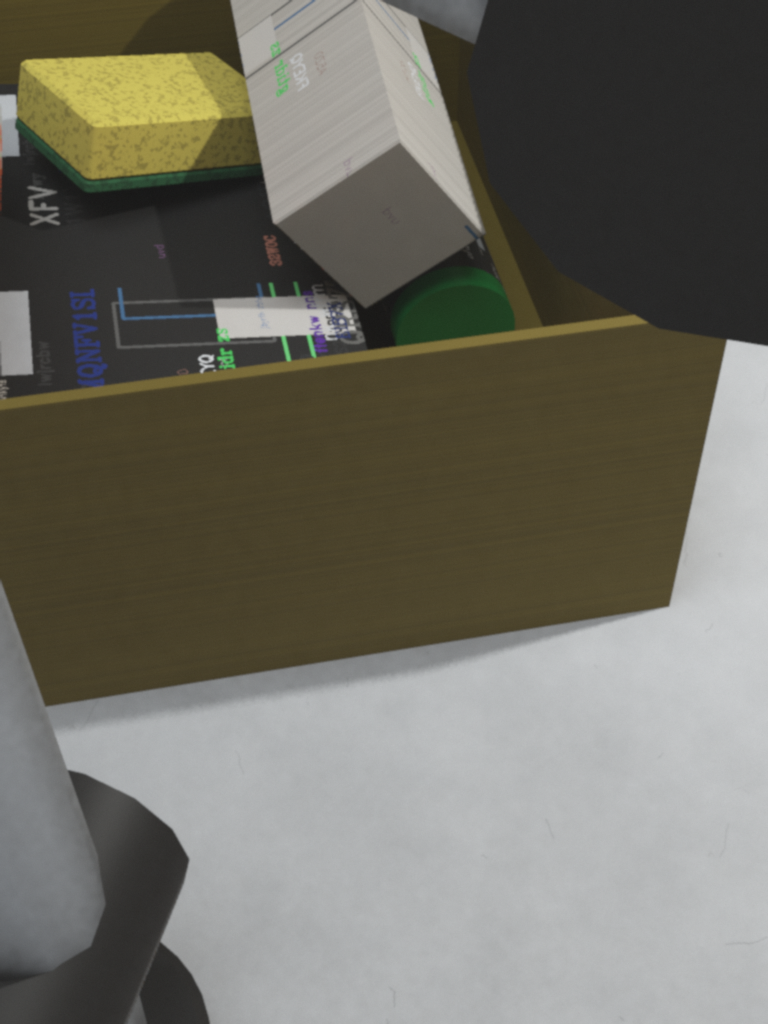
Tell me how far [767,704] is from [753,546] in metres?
0.090

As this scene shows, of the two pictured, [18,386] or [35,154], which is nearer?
[18,386]

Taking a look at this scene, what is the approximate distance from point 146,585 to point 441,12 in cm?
41.8

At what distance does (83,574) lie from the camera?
582 mm

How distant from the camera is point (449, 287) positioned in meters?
0.727

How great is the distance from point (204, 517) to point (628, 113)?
397 millimetres

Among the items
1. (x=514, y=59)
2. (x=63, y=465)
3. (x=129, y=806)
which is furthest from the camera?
(x=63, y=465)

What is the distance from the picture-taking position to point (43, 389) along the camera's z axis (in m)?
0.659

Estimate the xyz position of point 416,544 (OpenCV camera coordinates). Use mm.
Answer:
(13, 13, 608)

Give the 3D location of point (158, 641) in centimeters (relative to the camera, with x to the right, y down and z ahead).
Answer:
(-9.3, 5.3, 62.0)

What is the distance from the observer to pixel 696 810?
60.2cm

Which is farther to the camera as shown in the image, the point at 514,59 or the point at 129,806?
the point at 129,806

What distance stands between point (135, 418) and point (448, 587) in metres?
0.167

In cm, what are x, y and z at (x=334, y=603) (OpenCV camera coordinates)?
(-2.1, 3.8, 62.5)

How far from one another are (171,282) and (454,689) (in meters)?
0.241

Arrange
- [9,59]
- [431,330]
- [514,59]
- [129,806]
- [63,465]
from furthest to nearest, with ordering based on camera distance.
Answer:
1. [9,59]
2. [431,330]
3. [63,465]
4. [129,806]
5. [514,59]

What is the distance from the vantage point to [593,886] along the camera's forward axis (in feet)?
1.901

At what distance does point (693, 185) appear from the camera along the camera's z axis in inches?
7.73

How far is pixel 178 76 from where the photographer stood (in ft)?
2.515

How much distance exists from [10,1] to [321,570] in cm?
41.1

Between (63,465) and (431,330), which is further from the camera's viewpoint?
(431,330)

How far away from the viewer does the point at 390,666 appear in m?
0.651

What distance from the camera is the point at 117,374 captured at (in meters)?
0.672
